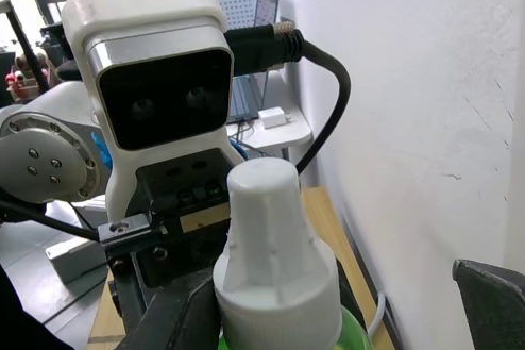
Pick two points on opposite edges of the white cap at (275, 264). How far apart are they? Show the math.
Real size ≈ 2.7 cm
Edges: (213, 277), (332, 253)
Size in pixels = sqrt((332 - 213)^2 + (277 - 253)^2) = 121 px
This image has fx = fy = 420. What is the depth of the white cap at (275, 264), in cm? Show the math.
Depth = focal length * real size / size in pixels = 420 * 2.7 / 121 = 9.4 cm
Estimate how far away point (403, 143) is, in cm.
30.9
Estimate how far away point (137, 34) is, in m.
0.118
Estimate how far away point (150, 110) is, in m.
0.134
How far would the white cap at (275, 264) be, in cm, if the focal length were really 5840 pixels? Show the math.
Depth = focal length * real size / size in pixels = 5840 * 2.7 / 121 = 130.3 cm
